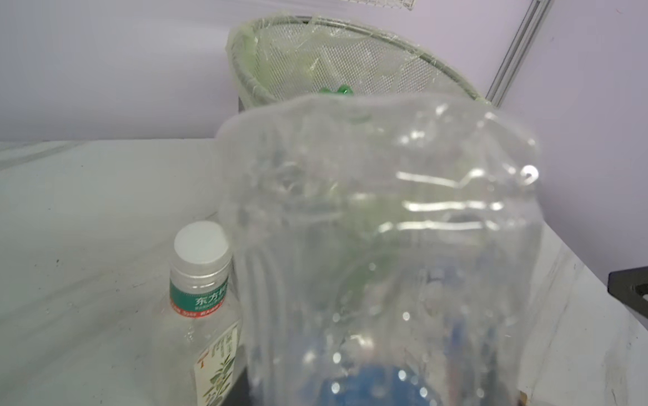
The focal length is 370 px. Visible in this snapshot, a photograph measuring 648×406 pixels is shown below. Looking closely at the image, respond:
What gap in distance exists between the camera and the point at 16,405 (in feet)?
1.28

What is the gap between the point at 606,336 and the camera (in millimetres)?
565

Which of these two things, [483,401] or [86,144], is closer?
[483,401]

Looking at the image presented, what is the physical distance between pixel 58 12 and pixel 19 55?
0.08 m

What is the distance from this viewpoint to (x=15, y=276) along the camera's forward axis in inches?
18.34

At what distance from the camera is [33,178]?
1.834 ft

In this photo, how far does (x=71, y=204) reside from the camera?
21.37 inches

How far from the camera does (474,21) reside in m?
0.73

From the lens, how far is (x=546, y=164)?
79.3 cm

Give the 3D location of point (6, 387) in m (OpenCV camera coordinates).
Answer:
(-0.276, 0.147, 0.397)

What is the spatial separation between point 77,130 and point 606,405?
33.81 inches

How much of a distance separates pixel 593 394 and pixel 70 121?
2.781ft

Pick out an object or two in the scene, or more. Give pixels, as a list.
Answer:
- crumpled clear bottle (380,253)
- bin (254,52)

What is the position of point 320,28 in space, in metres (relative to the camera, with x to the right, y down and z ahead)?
(-0.003, -0.199, 0.436)

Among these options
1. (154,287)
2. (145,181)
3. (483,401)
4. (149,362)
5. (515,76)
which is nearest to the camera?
(483,401)

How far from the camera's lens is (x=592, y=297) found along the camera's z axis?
2.030ft

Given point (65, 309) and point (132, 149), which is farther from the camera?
point (132, 149)

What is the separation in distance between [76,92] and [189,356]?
0.47 m
